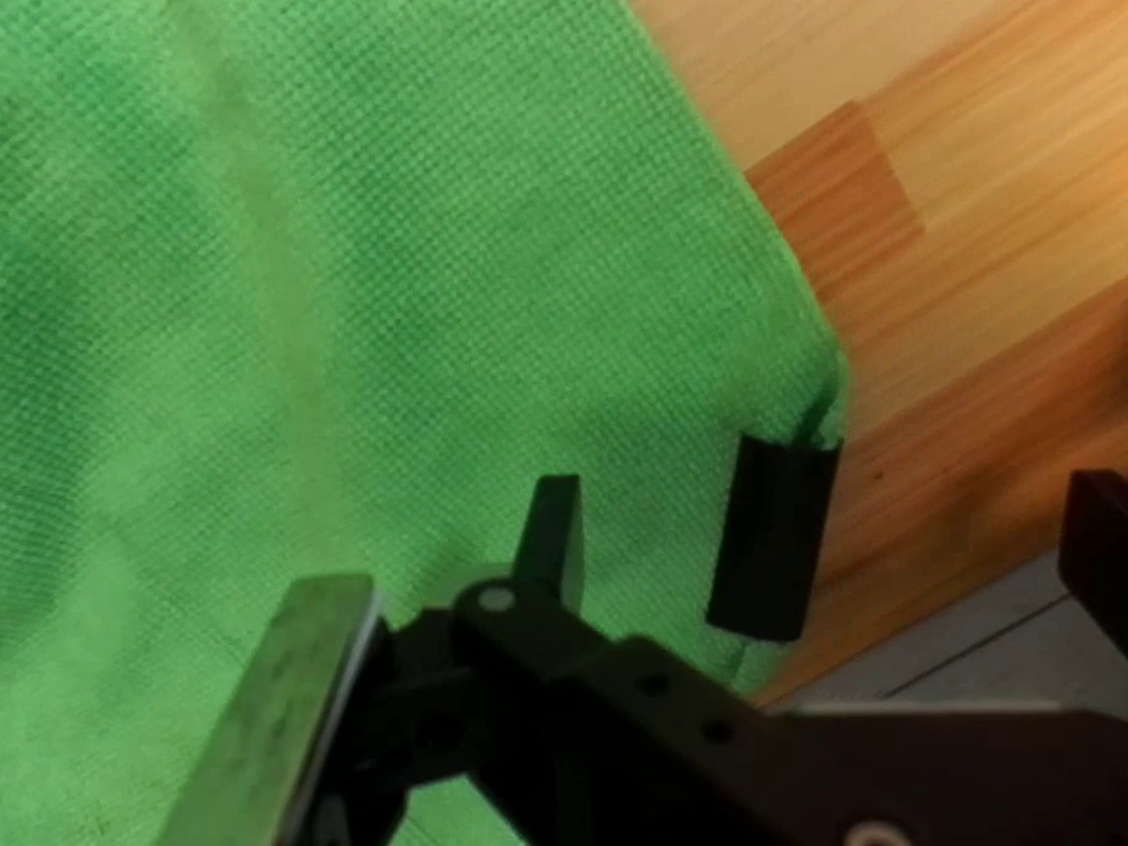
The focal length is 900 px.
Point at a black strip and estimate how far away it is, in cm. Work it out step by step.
Pixel: (781, 484)
Edges: (724, 528), (820, 548)
Span in pixels = √((820 - 724)² + (548 - 528)²) = 98 px
Real span ≈ 2.1 cm
Distance from the camera = focal length · real span / span in pixels = 900 · 2.1 / 98 = 19.3 cm
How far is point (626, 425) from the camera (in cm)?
19.0
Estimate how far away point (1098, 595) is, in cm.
15.1
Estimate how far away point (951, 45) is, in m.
0.160
